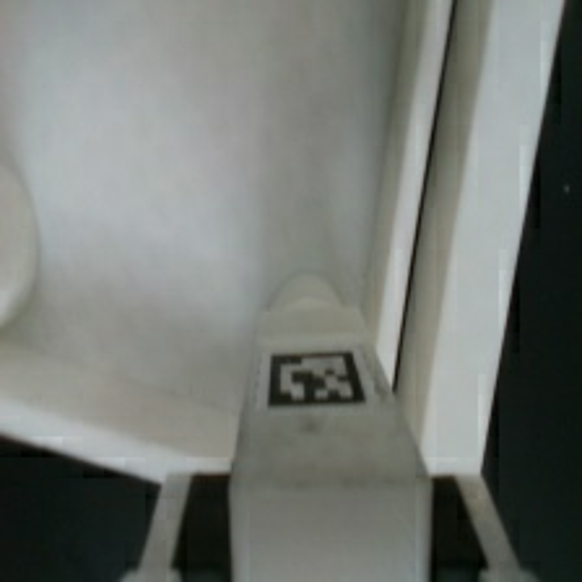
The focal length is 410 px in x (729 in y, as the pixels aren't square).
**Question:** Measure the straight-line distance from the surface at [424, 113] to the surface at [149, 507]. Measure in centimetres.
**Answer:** 13 centimetres

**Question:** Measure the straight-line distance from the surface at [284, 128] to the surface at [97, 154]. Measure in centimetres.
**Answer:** 6 centimetres

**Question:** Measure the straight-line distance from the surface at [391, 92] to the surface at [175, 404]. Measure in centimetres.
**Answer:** 10 centimetres

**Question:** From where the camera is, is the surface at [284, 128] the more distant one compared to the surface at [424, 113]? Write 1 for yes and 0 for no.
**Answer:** 1

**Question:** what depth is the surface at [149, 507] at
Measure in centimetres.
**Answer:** 16 centimetres

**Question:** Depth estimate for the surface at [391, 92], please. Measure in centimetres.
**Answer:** 14 centimetres

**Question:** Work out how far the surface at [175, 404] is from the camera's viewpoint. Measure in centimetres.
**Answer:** 15 centimetres

